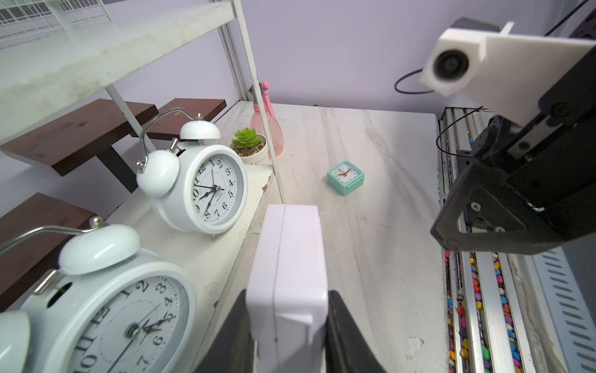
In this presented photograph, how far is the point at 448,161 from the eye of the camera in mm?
487

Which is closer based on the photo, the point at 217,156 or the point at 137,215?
the point at 217,156

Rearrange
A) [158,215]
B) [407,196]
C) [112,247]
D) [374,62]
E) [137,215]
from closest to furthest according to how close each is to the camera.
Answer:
1. [112,247]
2. [158,215]
3. [137,215]
4. [407,196]
5. [374,62]

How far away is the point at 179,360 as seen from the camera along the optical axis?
0.508 ft

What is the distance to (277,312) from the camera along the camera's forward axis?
7.2 cm

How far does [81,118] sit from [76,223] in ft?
0.549

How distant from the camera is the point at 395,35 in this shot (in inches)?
22.96

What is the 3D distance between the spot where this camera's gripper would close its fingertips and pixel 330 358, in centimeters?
2.6

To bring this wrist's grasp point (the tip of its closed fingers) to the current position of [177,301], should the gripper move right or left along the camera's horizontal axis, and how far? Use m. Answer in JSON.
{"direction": "left", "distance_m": 0.087}

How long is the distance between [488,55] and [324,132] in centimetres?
50.5

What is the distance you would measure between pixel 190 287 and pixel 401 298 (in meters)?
0.295

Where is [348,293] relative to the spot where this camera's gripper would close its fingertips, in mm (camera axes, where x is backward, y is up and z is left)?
(-228, -108, -85)

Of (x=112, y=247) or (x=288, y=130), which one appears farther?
(x=288, y=130)

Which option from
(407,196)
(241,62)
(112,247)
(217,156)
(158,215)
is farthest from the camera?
(241,62)

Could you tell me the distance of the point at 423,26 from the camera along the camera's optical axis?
551mm

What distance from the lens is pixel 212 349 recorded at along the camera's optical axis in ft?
0.202

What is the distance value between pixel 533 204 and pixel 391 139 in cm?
45.1

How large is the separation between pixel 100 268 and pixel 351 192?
1.375 feet

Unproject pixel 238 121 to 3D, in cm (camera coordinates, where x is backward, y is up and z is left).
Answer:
(-76.0, 21.3, 19.9)

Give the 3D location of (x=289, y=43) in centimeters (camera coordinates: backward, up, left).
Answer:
(-69.5, 43.9, 1.4)

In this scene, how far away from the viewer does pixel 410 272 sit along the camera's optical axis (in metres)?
0.331

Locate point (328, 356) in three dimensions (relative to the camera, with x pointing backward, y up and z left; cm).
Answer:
(-7.7, -5.9, -1.3)

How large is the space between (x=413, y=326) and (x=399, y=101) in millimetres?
619

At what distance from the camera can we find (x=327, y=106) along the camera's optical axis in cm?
78.8

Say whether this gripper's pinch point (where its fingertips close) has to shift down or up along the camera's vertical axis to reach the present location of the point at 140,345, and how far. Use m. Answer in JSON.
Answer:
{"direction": "down", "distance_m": 0.046}

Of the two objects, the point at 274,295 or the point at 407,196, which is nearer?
the point at 274,295

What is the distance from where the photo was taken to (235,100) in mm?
862
